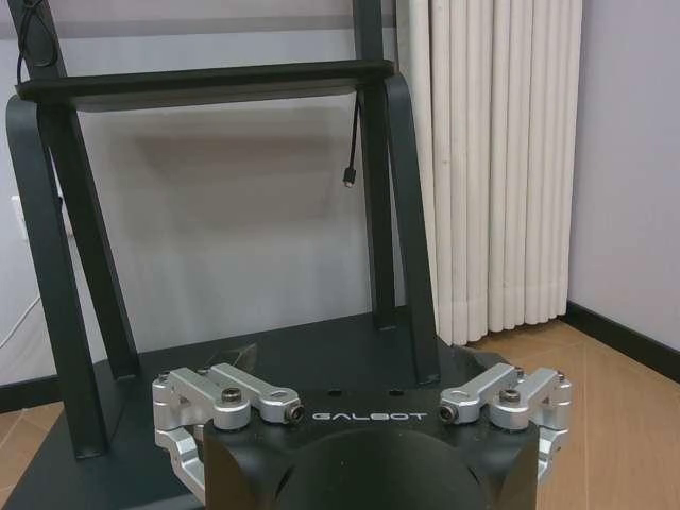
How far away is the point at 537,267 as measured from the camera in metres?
0.92

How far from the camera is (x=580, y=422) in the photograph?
70.2cm

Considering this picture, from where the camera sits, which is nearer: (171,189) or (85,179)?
(85,179)

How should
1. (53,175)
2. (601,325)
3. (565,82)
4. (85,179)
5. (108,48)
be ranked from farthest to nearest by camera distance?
(601,325) → (565,82) → (108,48) → (85,179) → (53,175)

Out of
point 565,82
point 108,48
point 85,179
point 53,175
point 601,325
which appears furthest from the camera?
point 601,325

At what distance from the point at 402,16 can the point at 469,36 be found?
0.13m

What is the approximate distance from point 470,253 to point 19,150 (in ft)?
2.55

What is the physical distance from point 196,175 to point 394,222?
0.41m

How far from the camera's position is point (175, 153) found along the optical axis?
81.0 cm

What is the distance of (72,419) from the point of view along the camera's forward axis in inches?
22.75

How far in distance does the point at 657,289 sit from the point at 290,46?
0.85 meters

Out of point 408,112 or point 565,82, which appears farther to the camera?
point 565,82

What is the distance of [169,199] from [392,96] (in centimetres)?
48.2

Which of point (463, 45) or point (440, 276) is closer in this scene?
point (463, 45)

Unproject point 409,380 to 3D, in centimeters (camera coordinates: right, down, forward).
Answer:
(12.7, 20.8, 70.3)

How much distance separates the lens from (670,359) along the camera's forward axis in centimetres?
77.8

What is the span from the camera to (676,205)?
0.73m

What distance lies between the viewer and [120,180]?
79.7 cm

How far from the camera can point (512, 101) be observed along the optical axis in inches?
31.59

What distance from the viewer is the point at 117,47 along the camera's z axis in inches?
29.01

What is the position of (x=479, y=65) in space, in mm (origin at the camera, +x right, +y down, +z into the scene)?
(270, -360, 769)

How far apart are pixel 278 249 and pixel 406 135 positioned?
1.322 feet

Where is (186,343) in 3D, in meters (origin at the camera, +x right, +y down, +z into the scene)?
(-0.329, 0.190, 0.919)
